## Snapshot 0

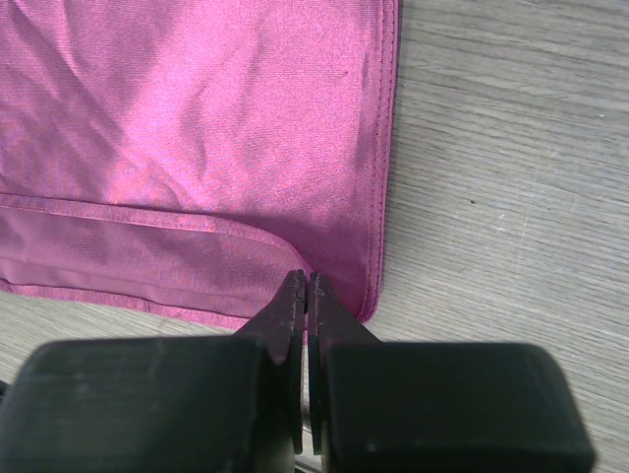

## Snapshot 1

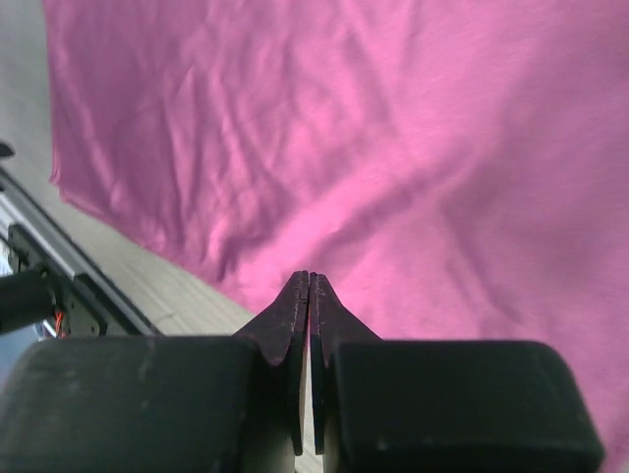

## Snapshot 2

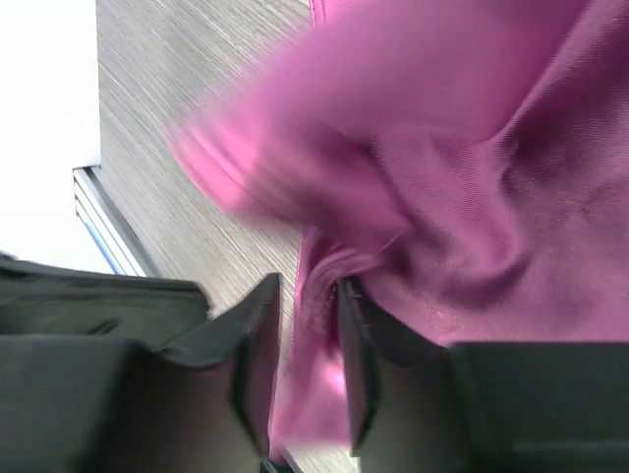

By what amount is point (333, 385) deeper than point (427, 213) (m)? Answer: 0.045
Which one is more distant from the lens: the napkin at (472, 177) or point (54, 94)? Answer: point (54, 94)
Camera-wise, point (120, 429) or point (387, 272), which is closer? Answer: point (120, 429)
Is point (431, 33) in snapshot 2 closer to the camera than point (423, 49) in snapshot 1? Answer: Yes.
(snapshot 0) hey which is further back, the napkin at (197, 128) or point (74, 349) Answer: napkin at (197, 128)
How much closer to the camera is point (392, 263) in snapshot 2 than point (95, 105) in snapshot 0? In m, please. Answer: 0.038
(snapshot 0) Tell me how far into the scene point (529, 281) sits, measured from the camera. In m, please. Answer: 0.164
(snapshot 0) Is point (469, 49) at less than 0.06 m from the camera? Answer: No.
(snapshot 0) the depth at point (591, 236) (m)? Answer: 0.152
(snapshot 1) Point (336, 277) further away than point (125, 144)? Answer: No.
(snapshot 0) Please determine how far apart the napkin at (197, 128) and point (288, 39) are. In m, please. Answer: 0.058
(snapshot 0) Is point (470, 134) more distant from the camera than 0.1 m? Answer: Yes.
